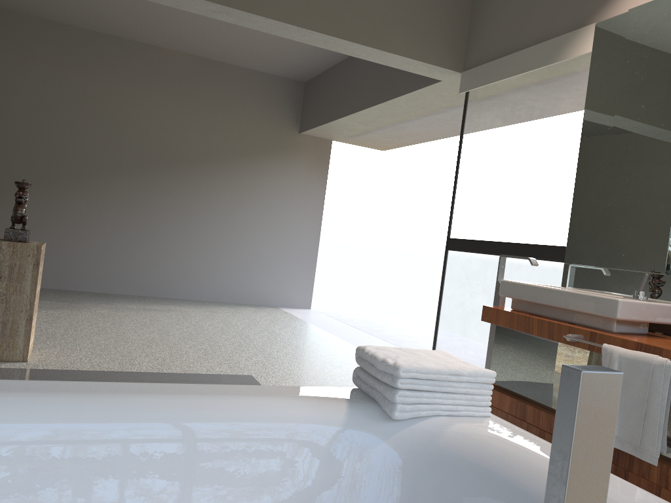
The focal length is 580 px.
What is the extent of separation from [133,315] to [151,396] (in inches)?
174

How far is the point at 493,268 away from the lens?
6.29 meters

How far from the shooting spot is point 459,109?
5377mm

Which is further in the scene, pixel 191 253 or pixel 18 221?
pixel 191 253

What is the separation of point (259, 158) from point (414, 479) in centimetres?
640

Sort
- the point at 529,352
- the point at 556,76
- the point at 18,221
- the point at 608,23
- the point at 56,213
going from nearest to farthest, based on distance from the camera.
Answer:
the point at 529,352
the point at 608,23
the point at 18,221
the point at 56,213
the point at 556,76

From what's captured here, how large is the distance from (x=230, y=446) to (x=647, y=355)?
4.98ft

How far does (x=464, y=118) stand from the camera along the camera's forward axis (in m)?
4.38

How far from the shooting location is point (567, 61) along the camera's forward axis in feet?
28.2

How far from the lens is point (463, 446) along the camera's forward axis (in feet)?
4.74

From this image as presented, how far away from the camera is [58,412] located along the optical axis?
129cm

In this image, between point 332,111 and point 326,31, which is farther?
point 332,111

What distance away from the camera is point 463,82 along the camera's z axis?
14.1 ft

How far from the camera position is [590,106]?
124 inches

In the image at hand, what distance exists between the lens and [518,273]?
5.93 meters

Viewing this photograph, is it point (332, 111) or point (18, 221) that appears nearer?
point (18, 221)

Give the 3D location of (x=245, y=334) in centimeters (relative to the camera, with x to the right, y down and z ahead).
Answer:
(-82, 81, 532)

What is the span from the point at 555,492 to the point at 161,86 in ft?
24.1

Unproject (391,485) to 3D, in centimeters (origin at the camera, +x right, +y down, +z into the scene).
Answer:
(14, 61, 147)

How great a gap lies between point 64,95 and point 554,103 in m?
6.88

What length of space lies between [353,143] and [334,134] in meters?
0.51

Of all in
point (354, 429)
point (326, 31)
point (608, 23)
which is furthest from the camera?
point (326, 31)

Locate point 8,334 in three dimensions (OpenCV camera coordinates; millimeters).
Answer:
(-1907, 517, 3386)
